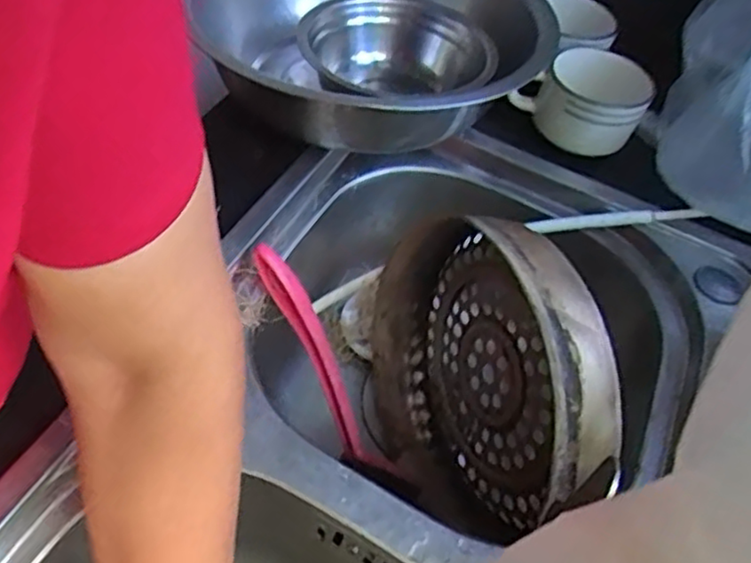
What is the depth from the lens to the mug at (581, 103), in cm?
58.9
